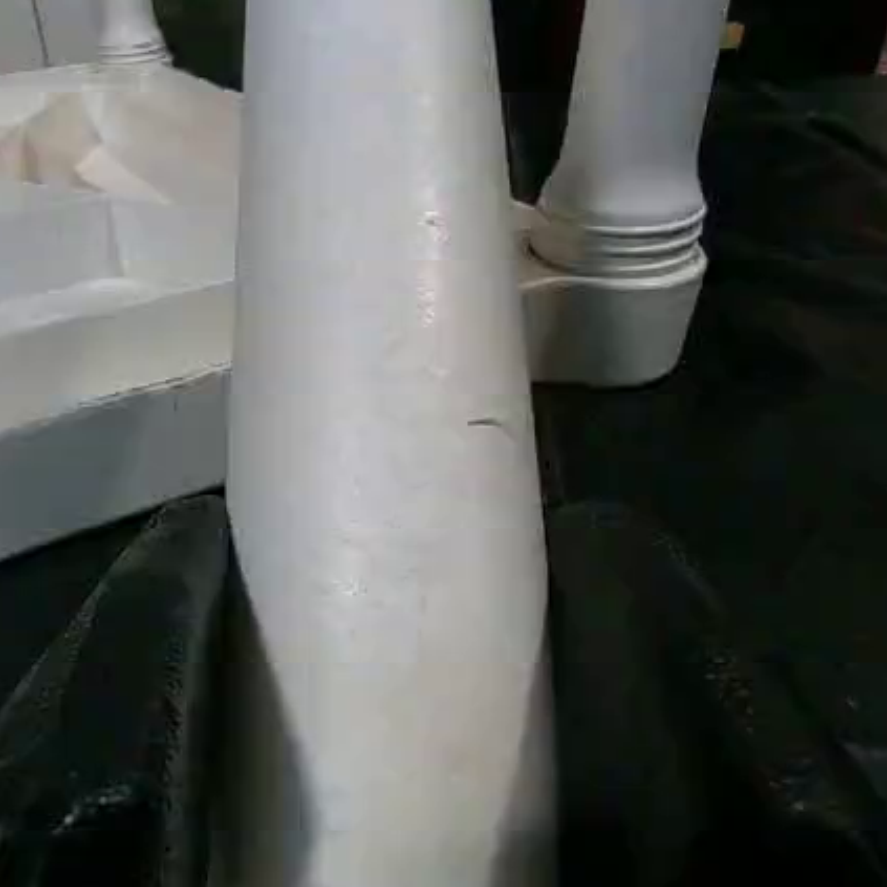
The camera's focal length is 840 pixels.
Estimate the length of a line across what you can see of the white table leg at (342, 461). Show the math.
True span ~ 3.7 cm
Edges: (231, 461), (535, 461)
Span in pixels = 535 - 231 = 304 px
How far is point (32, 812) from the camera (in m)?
0.056
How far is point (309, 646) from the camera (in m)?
0.089
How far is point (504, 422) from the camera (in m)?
0.098
